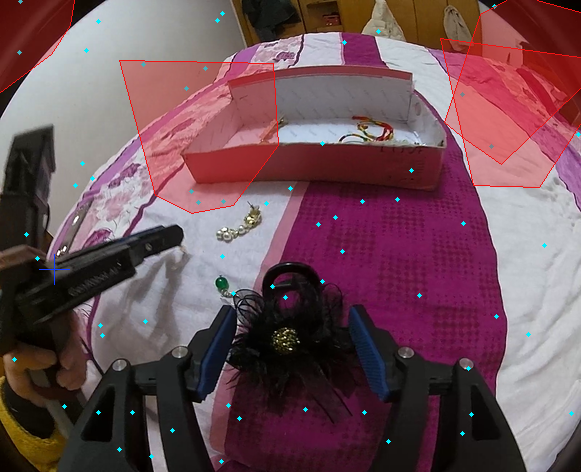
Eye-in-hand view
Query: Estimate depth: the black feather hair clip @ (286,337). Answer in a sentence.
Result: From the look of it, the black feather hair clip @ (286,337) is 0.106 m from the camera.
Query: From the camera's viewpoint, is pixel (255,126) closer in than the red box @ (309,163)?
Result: No.
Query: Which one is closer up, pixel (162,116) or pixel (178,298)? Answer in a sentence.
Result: Comparing pixel (162,116) with pixel (178,298), the nearer to the camera is pixel (178,298).
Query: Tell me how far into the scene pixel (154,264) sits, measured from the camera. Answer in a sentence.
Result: The estimated depth of pixel (154,264) from the camera is 0.191 m.
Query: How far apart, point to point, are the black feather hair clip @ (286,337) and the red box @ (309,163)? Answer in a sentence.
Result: A string stretched from the black feather hair clip @ (286,337) to the red box @ (309,163) would measure 0.148 m.
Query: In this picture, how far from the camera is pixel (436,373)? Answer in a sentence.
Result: In camera coordinates, pixel (436,373) has a depth of 0.061 m.
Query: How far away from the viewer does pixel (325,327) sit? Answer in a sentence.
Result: Measured from the camera, pixel (325,327) is 0.110 m away.
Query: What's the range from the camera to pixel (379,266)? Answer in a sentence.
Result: The distance from the camera to pixel (379,266) comes out to 0.144 m.
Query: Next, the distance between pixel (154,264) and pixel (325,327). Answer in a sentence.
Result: The distance of pixel (154,264) from pixel (325,327) is about 0.175 m.
